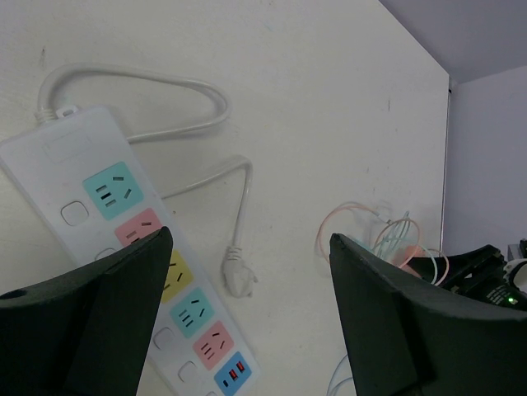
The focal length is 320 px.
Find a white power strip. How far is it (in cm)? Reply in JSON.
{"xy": [76, 167], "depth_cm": 22.5}
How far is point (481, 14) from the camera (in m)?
0.553
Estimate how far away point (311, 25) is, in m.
0.436
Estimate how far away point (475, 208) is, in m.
0.713
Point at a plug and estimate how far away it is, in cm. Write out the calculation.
Position in the image: (240, 278)
Endpoints: (226, 253), (248, 295)
Apparent size = √((248 − 226)² + (295 − 253)²) = 47 px
Physical size ≈ 4.9 cm
Distance from the camera = focal length × physical size ÷ apparent size = 320 × 4.9 ÷ 47 = 33.4 cm
